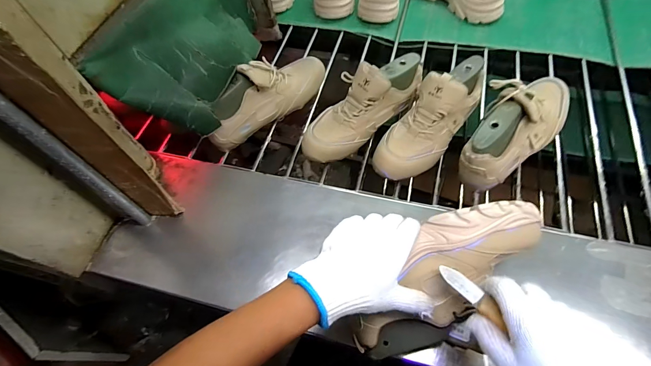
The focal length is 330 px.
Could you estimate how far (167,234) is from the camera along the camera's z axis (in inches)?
22.39

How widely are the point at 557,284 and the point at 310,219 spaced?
37.8cm

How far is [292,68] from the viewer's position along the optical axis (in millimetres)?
687

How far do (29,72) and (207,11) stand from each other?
408mm

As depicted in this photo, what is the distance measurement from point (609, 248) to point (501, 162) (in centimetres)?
19.6

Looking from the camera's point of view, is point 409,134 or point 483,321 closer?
point 483,321

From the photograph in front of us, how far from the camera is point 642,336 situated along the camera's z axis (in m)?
0.44

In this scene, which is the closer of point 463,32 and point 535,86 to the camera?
point 535,86

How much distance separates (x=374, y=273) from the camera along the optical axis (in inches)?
14.54

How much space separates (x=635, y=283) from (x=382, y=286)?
1.302ft

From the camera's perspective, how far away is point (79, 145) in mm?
413

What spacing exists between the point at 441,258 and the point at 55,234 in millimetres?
531

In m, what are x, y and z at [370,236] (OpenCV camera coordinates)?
(0.055, 0.065, 0.405)

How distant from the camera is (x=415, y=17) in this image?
86.0cm

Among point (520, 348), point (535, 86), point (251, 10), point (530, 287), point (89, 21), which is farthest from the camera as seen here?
point (251, 10)

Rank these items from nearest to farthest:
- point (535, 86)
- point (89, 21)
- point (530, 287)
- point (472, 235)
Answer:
point (530, 287)
point (472, 235)
point (89, 21)
point (535, 86)

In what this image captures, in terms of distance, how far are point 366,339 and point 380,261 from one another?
114 millimetres

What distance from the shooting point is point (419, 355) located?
56.6 cm

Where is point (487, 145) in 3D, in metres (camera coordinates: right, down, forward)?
(0.256, -0.059, 0.524)

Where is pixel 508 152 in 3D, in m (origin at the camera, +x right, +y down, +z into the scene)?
(0.303, -0.051, 0.549)

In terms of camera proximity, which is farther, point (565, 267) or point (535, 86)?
point (535, 86)

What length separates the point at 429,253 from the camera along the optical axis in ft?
1.38

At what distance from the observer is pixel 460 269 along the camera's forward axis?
419 millimetres
